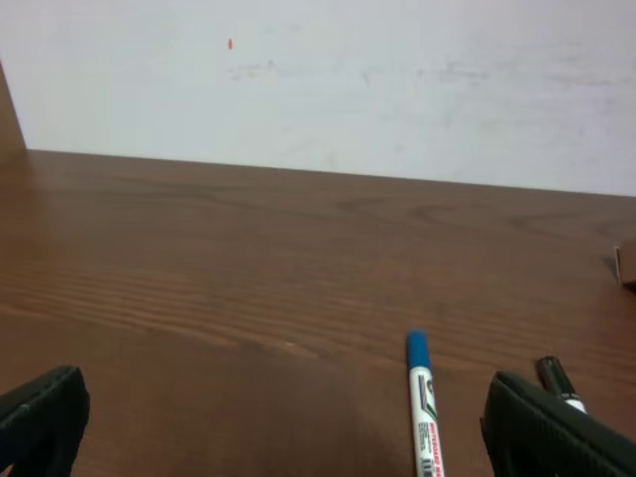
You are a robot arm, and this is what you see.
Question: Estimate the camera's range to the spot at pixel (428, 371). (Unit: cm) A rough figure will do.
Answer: 30 centimeters.

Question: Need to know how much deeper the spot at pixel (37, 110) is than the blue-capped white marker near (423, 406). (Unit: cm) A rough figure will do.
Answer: 38 centimeters.

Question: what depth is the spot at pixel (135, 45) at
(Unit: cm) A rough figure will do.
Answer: 58 centimeters.

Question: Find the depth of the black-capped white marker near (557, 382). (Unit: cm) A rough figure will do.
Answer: 31 centimeters.

